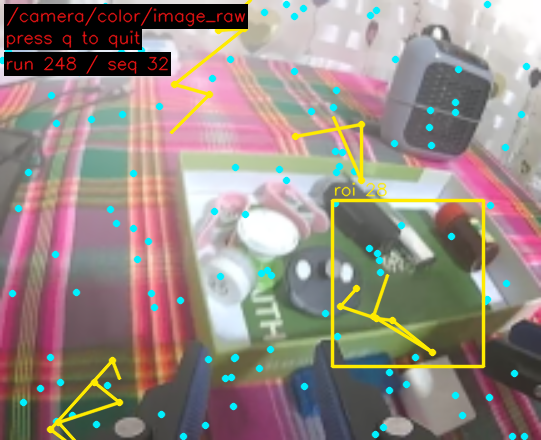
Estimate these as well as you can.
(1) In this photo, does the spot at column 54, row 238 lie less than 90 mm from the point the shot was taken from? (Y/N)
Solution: N
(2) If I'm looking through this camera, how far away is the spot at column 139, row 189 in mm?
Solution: 261 mm
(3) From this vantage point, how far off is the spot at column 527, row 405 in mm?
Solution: 195 mm
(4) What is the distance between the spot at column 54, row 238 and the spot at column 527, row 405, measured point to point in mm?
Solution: 320 mm
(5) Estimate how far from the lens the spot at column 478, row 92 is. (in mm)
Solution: 360 mm
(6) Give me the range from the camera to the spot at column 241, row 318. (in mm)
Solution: 199 mm
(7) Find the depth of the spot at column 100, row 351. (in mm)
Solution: 167 mm
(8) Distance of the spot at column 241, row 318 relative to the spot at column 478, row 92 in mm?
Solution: 343 mm
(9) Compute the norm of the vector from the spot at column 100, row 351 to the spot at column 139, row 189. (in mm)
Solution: 126 mm
